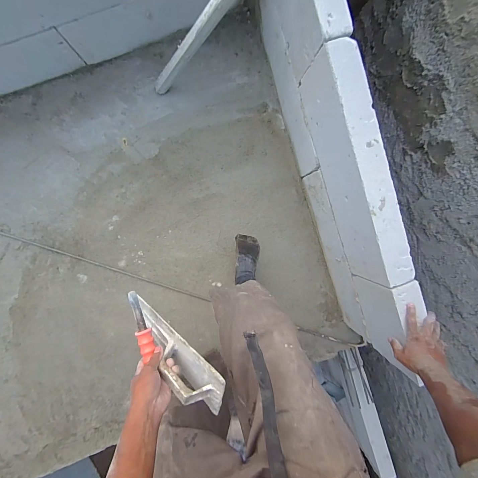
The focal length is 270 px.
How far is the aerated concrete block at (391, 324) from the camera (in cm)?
77.6
